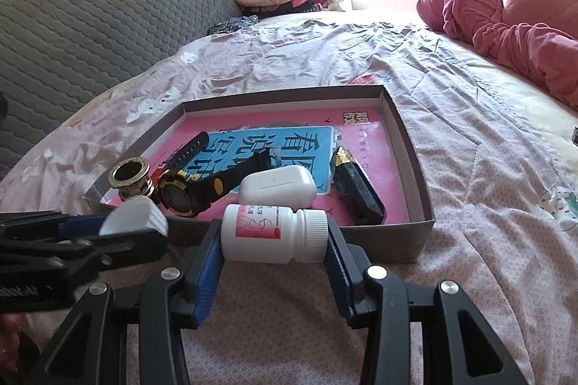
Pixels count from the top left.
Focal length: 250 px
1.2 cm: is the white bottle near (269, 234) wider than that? Yes
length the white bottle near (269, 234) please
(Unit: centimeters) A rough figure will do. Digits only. 5
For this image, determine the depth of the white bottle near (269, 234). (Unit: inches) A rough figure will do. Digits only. 4
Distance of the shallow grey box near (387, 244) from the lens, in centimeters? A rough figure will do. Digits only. 13
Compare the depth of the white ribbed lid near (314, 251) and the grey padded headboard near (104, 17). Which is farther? grey padded headboard
